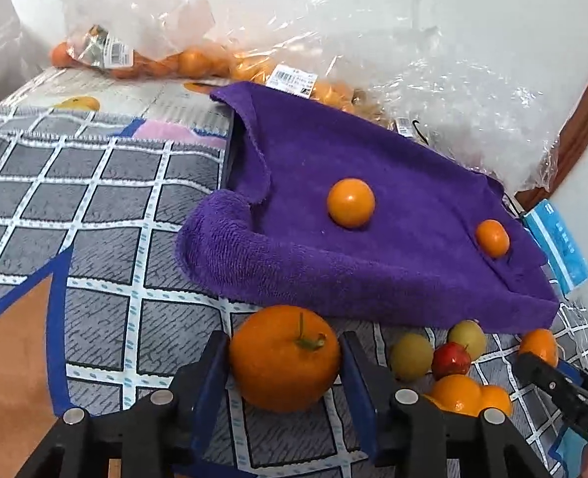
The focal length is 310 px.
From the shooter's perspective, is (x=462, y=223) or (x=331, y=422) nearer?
(x=331, y=422)

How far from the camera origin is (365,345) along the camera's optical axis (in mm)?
149

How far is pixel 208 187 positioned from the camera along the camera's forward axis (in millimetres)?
186

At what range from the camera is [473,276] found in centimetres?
23.6

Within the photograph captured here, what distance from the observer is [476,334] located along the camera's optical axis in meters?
0.161

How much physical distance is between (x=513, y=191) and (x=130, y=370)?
644 millimetres

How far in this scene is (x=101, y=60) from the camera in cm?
23.7

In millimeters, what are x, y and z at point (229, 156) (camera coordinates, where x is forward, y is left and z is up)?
(169, 37, 48)

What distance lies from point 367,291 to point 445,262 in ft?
0.412

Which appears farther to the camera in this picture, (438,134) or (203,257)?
(438,134)

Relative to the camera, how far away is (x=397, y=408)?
6.8cm

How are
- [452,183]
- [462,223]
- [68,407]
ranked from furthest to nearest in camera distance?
[452,183] → [462,223] → [68,407]

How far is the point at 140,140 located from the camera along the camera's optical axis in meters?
0.197

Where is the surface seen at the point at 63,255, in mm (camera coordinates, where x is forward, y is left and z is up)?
(116, 110, -6)

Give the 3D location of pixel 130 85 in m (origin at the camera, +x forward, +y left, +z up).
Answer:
(0.259, 0.170, 0.166)

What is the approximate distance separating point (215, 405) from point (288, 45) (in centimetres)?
39.3

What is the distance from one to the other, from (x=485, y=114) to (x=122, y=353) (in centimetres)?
46.0

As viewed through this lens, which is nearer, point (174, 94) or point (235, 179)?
point (235, 179)

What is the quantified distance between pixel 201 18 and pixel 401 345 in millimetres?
367

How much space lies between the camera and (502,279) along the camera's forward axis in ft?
0.838

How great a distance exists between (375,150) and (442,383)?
246 mm

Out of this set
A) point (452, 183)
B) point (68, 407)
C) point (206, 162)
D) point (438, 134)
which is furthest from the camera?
point (438, 134)

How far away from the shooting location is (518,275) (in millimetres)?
268
